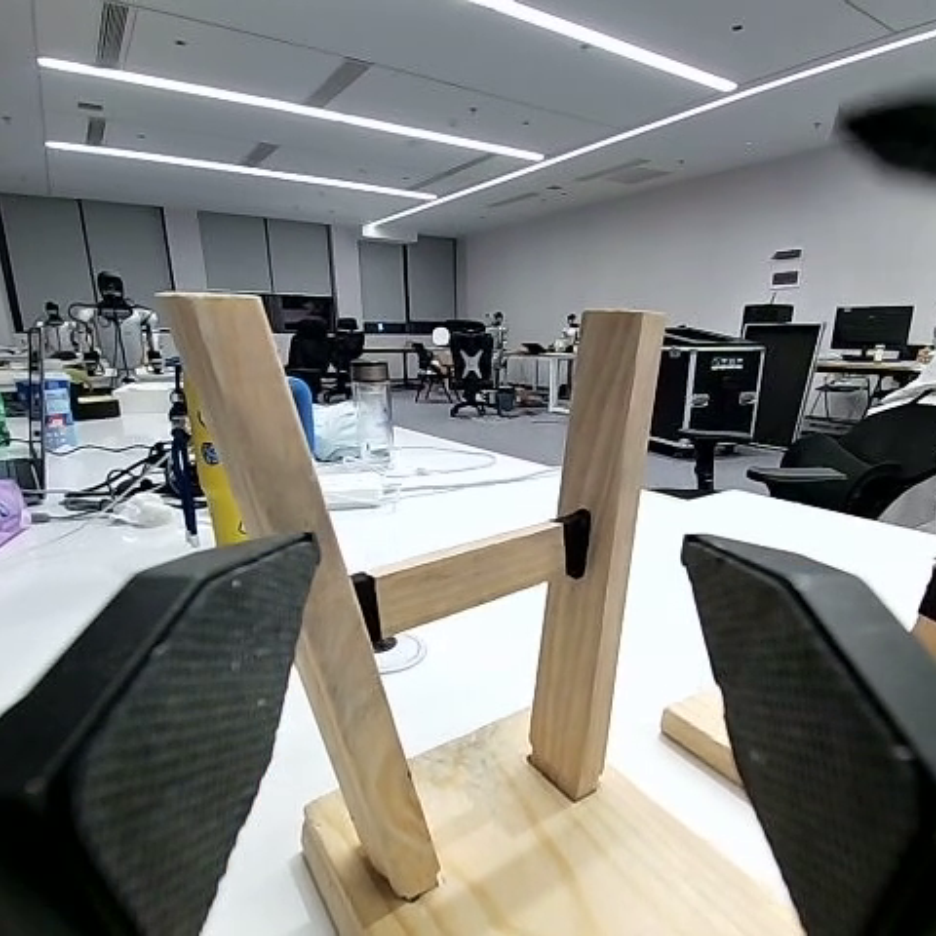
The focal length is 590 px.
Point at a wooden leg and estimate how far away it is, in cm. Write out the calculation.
Location: (607, 437)
Endpoints: (561, 789), (624, 313)
Apparent size = sqrt((624 - 561)^2 + (789 - 313)^2) = 480 px
Actual size ≈ 21.4 cm
Distance from the camera = focal length * actual size / apparent size = 590 * 21.4 / 480 = 26.3 cm
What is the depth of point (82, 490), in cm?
87.6
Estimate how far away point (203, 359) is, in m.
0.156
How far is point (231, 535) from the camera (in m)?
0.610
